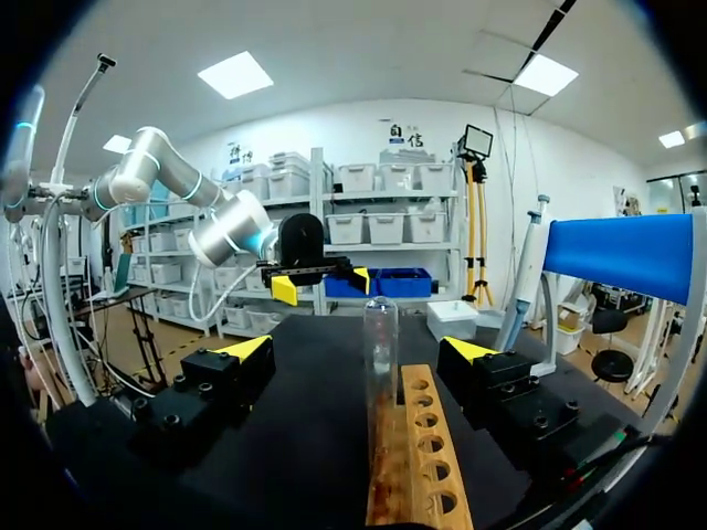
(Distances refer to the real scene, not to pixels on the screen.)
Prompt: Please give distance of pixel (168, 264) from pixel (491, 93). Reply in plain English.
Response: Around 4.44 m.

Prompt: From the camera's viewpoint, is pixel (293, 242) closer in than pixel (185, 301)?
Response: yes

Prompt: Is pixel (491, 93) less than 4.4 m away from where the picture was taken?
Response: yes

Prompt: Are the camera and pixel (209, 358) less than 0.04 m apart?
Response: no

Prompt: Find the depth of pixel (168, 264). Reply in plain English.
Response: It's roughly 2.31 m from the lens.

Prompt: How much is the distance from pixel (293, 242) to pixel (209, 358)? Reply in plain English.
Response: That's roughly 0.29 m.

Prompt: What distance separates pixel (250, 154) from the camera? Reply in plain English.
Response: 2.45 m.

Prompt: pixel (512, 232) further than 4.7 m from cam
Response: no

